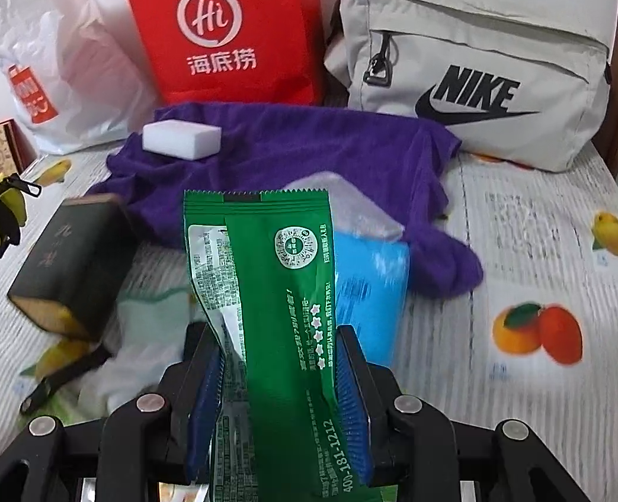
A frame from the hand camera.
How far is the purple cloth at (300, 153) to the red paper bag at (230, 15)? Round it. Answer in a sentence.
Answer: distance from the purple cloth at (300, 153) to the red paper bag at (230, 15) is roughly 19 cm
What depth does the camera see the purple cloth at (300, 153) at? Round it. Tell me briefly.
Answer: The depth of the purple cloth at (300, 153) is 40 cm.
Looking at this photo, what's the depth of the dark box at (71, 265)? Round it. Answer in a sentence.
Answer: The distance between the camera and the dark box at (71, 265) comes out to 24 cm.
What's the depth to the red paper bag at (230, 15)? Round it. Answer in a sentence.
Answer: The distance between the camera and the red paper bag at (230, 15) comes out to 36 cm.
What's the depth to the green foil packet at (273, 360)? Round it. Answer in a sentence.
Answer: In camera coordinates, the green foil packet at (273, 360) has a depth of 11 cm.
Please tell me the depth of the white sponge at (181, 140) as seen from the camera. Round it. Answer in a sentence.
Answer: Measured from the camera, the white sponge at (181, 140) is 36 cm away.
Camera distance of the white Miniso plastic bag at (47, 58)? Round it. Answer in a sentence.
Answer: Looking through the camera, the white Miniso plastic bag at (47, 58) is about 33 cm away.
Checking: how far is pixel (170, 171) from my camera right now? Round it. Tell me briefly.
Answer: The z-distance from the camera to pixel (170, 171) is 37 cm.
